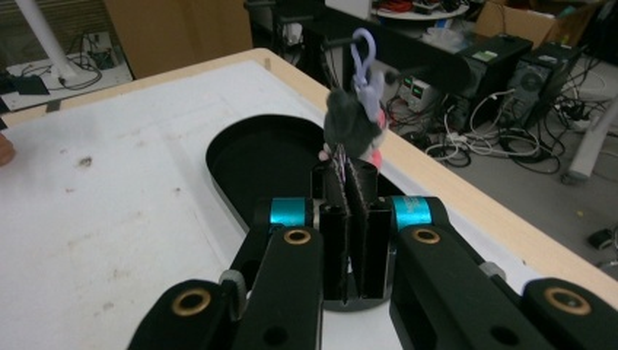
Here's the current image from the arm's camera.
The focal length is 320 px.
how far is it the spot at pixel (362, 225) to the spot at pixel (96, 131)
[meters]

0.534

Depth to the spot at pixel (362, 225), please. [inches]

3.2

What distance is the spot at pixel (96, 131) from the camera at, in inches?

19.1

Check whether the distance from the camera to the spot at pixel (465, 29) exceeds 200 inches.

no

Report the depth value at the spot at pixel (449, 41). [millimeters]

2318

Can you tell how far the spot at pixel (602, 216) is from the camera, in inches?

45.5

